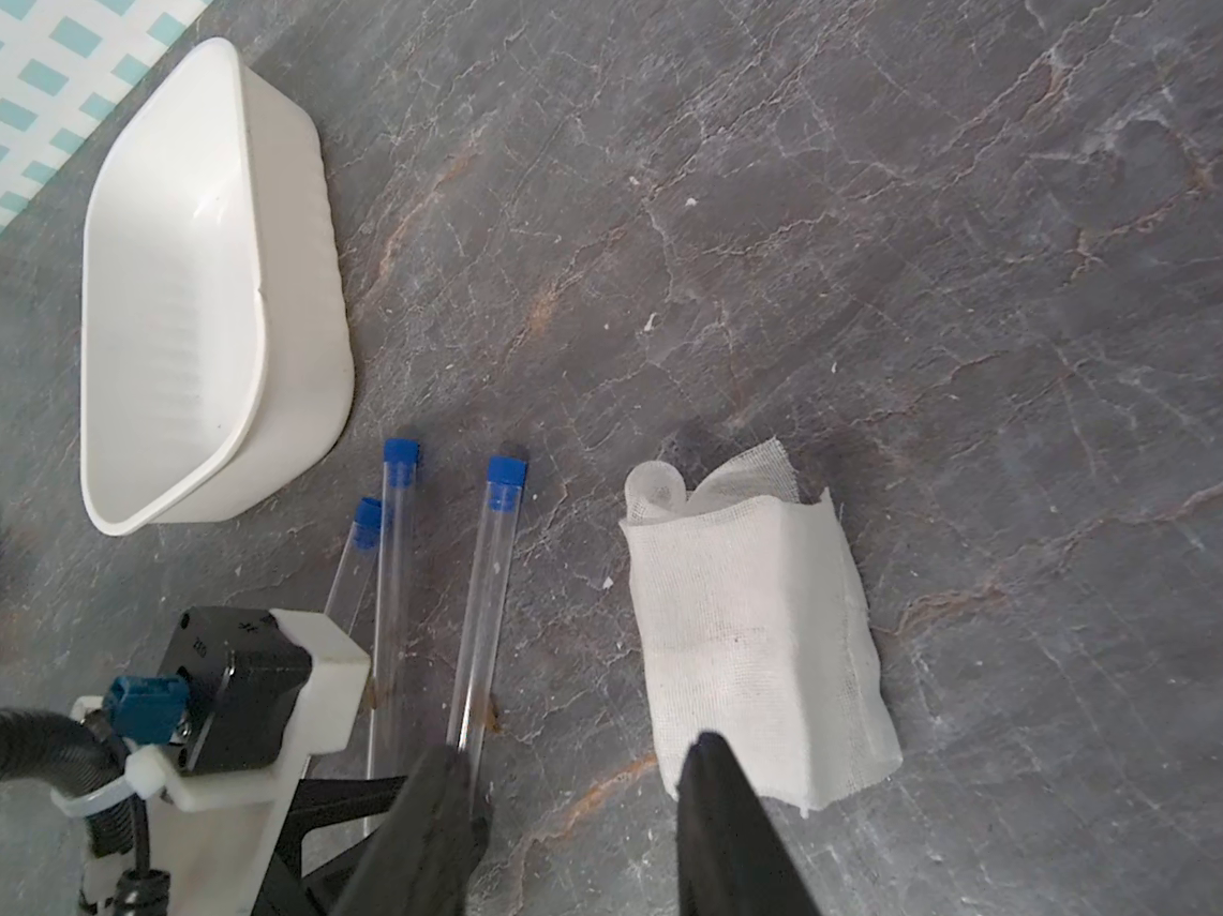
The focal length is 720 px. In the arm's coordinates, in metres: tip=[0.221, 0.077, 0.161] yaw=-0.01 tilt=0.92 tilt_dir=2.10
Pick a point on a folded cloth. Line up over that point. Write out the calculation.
Folded cloth: at (755, 639)
Spot straight below the gripper: (833, 711)
Offset right in the picture ≈ -0.016 m
Offset up in the picture ≈ 0.017 m
Picture right, in the arm's axes = (cos(yaw), sin(yaw)) = (cos(-0.01), sin(-0.01)) = (1.000, -0.010)
Picture up, in the arm's axes = (-sin(yaw), cos(yaw)) = (0.010, 1.000)
Move = offset right * picture right + offset up * picture up = -0.016 * (1.000, -0.010) + 0.017 * (0.010, 1.000) = (-0.016, 0.017) m
Goal = tip + move = (0.221, 0.077) + (-0.016, 0.017) = (0.205, 0.094) m
Length of the move = sqrt((-0.016)^2 + 0.017^2) = 0.023 m
Lined up to begin with (within 0.02 m)? 0.023 >= 0.02, so no
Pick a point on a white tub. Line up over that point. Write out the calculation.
White tub: at (298, 270)
Spot straight below the gripper: (833, 711)
Offset right in the picture ≈ -0.237 m
Offset up in the picture ≈ 0.178 m
Picture right, in the arm's axes = (cos(yaw), sin(yaw)) = (cos(-0.01), sin(-0.01)) = (1.000, -0.010)
Picture up, in the arm's axes = (-sin(yaw), cos(yaw)) = (0.010, 1.000)
Move = offset right * picture right + offset up * picture up = -0.237 * (1.000, -0.010) + 0.178 * (0.010, 1.000) = (-0.235, 0.180) m
Goal = tip + move = (0.221, 0.077) + (-0.235, 0.180) = (-0.014, 0.257) m
Length of the move = sqrt((-0.235)^2 + 0.180^2) = 0.296 m
Lined up to begin with (within 0.02 m)? 0.296 >= 0.02, so no
